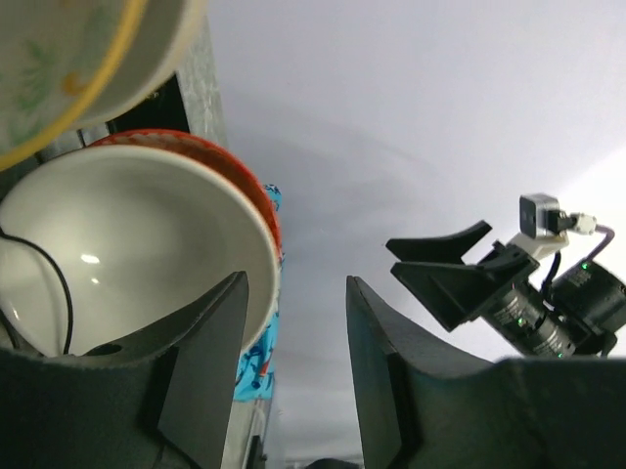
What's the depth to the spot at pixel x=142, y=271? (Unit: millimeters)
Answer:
208 millimeters.
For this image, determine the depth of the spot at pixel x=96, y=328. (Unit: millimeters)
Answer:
204 millimeters.
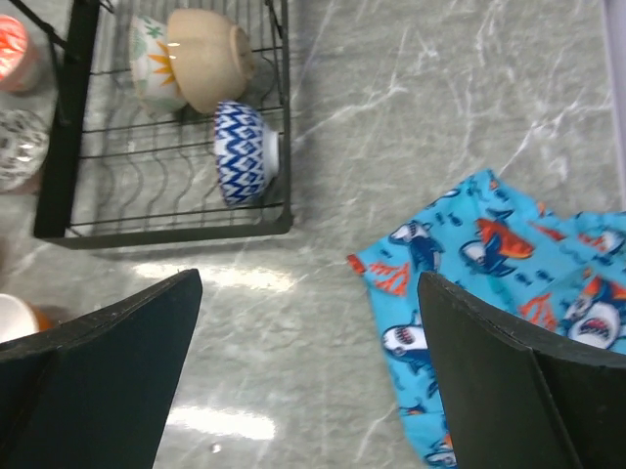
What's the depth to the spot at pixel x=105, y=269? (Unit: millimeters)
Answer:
476 millimeters.
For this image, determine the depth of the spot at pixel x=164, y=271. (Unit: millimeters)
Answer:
465 millimeters.
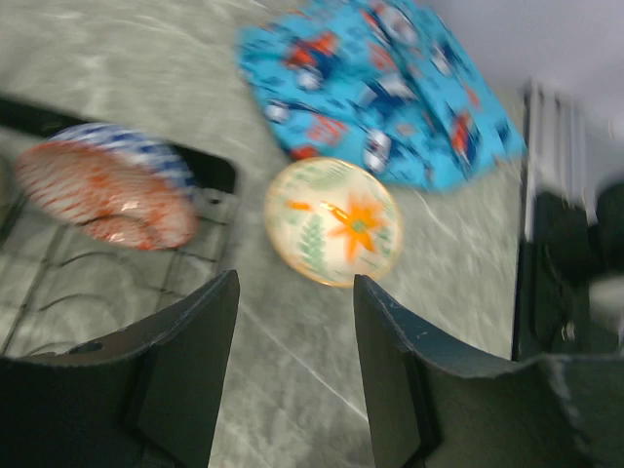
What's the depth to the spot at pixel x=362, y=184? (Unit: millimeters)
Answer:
365 millimeters.
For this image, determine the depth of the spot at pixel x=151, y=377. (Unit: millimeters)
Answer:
72 millimeters.
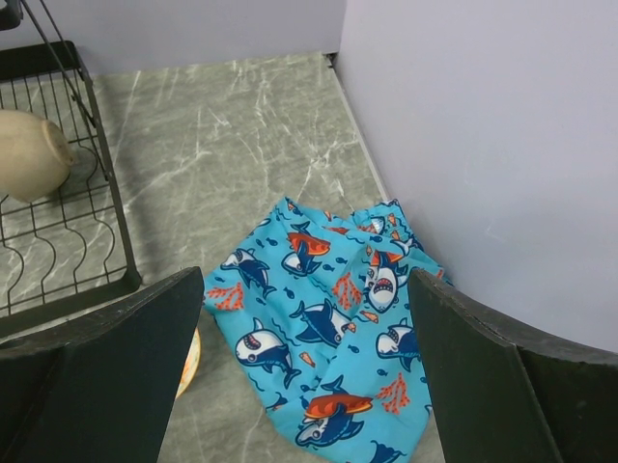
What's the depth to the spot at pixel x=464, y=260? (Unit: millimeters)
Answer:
463 millimeters.
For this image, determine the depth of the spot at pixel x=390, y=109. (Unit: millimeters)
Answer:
566 millimeters.
